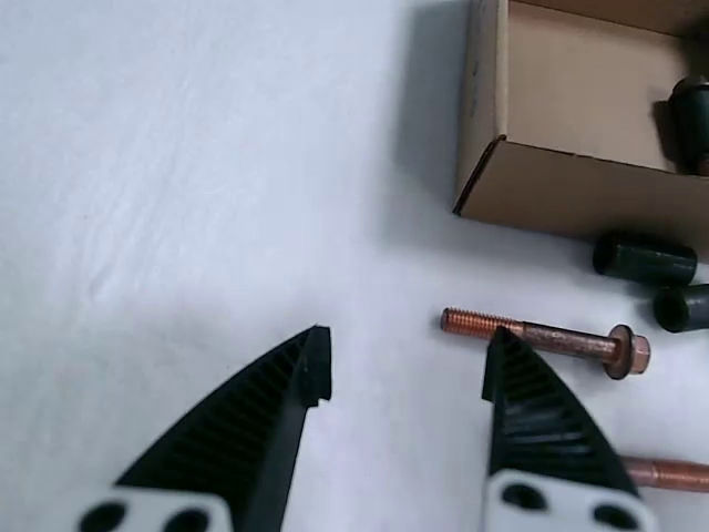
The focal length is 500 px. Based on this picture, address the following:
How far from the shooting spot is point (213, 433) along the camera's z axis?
0.297 feet

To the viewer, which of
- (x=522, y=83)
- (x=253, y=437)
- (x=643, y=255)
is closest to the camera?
(x=253, y=437)

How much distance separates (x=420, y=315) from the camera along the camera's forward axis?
19.6cm

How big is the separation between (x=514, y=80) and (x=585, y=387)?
0.515 feet

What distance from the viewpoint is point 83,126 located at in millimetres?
222

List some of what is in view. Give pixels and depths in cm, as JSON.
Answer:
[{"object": "box", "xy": [553, 195], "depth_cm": 19.7}, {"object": "bolt", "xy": [542, 338], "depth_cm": 18.5}]

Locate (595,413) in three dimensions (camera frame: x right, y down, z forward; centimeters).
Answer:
(8.9, 5.5, 18.6)

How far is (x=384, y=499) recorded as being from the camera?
0.165 m

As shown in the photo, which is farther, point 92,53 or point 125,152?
point 92,53

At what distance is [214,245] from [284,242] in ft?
0.091

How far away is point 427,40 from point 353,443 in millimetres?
212

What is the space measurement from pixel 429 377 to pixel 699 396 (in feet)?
0.349

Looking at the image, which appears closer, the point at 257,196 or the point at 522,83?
the point at 257,196

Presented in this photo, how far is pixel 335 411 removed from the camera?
176 mm

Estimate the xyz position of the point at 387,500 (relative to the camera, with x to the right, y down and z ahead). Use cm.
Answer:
(1.1, 7.7, 16.5)

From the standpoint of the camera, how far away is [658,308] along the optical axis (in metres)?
0.202

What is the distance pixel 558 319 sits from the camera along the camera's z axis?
202mm

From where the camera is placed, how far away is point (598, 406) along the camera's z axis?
187 mm
